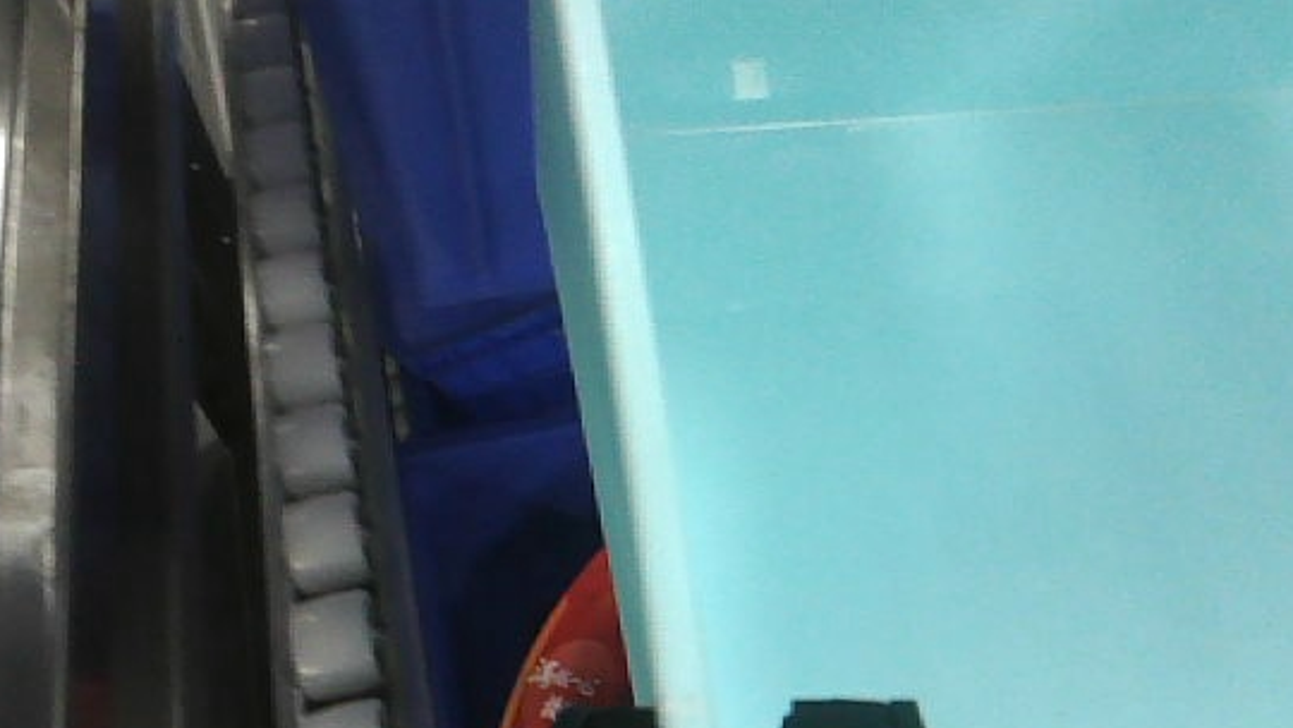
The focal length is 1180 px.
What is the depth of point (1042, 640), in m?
0.212
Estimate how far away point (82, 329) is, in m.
0.397
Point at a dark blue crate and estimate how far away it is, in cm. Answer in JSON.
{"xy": [458, 281], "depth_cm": 46.1}
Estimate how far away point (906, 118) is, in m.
0.245
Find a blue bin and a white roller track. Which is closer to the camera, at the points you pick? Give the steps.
Blue bin: at (1057, 401), depth ≈ 22.8 cm
White roller track: at (314, 568), depth ≈ 39.7 cm
Comparison: 22.8 < 39.7
Closer: blue bin
